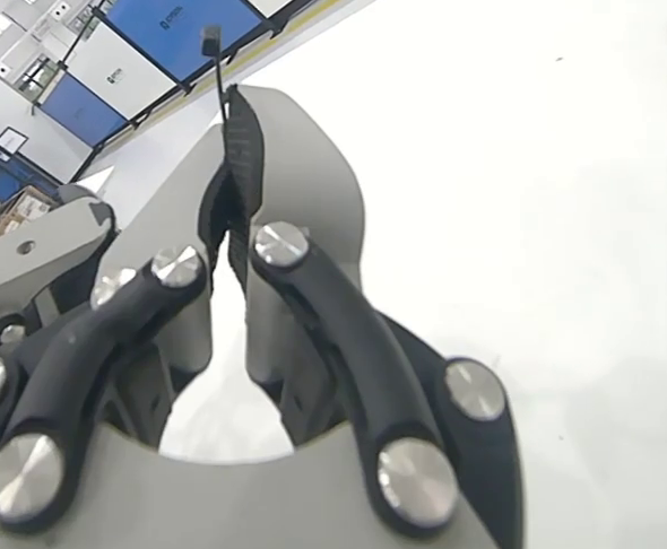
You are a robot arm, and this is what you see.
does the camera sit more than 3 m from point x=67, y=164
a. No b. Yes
b. Yes
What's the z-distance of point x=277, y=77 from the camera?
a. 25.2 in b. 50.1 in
a. 25.2 in
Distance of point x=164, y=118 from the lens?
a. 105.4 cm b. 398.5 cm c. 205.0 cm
b. 398.5 cm
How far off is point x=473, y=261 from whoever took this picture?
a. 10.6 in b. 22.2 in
a. 10.6 in
